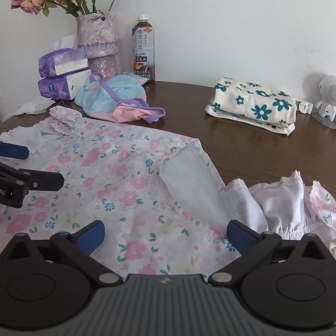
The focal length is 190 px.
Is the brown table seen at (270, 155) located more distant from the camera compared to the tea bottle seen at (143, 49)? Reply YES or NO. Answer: NO
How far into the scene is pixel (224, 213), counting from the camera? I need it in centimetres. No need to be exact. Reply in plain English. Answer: Pixel (224, 213) is at a depth of 17 cm.
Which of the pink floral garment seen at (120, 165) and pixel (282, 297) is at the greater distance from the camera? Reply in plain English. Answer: Between the pink floral garment seen at (120, 165) and pixel (282, 297), the more distant from the lens is the pink floral garment seen at (120, 165).
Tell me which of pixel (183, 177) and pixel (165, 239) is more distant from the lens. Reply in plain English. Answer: Out of pixel (183, 177) and pixel (165, 239), the one further from the camera is pixel (183, 177).
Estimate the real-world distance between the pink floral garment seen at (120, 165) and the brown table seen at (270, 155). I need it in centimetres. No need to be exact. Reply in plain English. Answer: distance from the pink floral garment seen at (120, 165) to the brown table seen at (270, 155) is roughly 20 cm
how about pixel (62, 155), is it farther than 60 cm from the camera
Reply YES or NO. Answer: NO
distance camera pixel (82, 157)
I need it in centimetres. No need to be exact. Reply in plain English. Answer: The distance from the camera to pixel (82, 157) is 23 cm.
